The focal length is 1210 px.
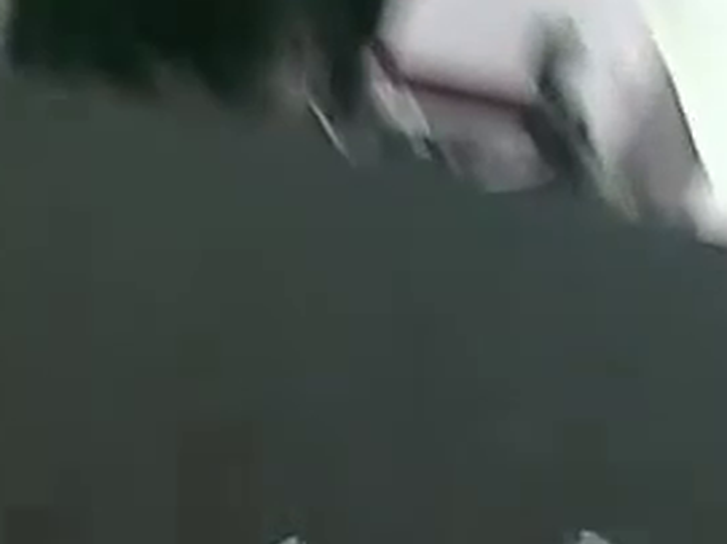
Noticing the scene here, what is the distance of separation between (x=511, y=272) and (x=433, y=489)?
0.118 meters

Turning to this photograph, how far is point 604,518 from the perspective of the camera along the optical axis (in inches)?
15.45

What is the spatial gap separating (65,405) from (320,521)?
0.293ft

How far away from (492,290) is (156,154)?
5.68 inches

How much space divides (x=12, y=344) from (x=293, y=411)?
94mm

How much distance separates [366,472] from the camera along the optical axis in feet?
1.277

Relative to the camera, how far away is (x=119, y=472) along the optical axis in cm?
37.2

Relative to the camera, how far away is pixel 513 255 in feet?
1.590

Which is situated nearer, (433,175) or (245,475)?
(245,475)

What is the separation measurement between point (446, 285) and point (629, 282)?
78 mm

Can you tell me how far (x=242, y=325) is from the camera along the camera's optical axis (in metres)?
0.429

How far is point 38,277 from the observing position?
43.0cm

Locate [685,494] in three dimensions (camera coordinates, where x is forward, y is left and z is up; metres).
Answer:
(0.406, -0.110, -0.076)

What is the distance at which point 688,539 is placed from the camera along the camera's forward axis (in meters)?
0.392

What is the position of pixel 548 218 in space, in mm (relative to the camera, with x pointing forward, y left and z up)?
(506, -77, 22)

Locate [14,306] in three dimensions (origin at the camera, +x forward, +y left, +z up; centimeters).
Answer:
(41.6, 11.7, -1.2)

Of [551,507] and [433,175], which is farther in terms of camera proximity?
[433,175]

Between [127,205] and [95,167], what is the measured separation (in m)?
0.025

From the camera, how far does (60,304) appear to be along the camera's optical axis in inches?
16.58

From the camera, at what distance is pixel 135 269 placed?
440 millimetres
